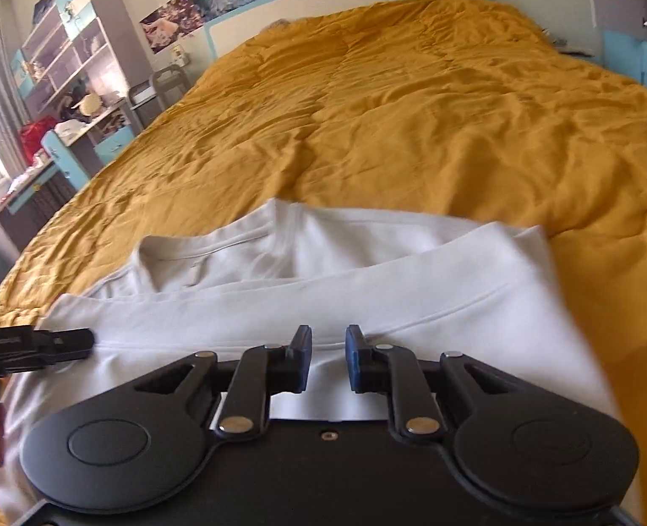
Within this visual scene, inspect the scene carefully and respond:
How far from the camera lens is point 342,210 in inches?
9.99

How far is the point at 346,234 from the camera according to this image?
0.231 meters

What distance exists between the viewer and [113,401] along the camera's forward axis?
55 millimetres

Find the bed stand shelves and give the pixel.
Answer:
[70, 68]

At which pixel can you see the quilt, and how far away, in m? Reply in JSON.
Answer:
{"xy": [413, 114], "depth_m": 0.351}

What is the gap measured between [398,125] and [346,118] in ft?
0.393

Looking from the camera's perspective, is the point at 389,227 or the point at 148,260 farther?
the point at 148,260

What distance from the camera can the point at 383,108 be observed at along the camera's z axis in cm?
40.1

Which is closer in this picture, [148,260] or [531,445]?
[531,445]

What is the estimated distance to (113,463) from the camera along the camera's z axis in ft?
0.126

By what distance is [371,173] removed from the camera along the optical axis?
0.297 m

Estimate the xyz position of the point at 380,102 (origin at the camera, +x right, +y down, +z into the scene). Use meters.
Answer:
(0.088, -0.251, 0.441)

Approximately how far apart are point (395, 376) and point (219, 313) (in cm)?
15.4

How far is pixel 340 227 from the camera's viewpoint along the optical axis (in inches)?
9.41

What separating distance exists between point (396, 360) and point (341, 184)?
0.240 meters

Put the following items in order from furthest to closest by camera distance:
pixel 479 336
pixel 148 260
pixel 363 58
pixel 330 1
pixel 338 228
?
pixel 330 1, pixel 363 58, pixel 148 260, pixel 338 228, pixel 479 336

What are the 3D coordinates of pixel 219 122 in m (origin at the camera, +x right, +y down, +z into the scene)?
(-0.268, -0.359, 0.721)

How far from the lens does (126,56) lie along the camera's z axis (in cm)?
131.8

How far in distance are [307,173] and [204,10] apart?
1760 mm
